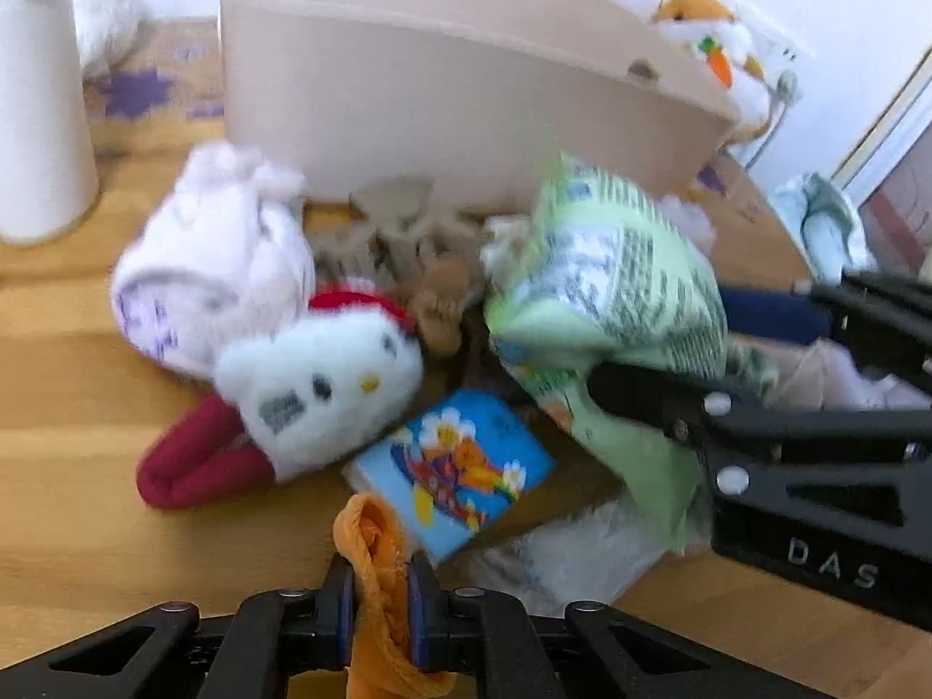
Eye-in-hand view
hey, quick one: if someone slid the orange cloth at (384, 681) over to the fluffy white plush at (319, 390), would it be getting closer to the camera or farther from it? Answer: farther
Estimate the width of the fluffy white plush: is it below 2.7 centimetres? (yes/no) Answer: no
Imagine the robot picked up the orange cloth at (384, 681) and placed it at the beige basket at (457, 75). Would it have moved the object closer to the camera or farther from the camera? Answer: farther
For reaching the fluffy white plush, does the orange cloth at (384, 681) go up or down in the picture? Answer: up
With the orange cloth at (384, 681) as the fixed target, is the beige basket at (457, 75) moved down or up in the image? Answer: down
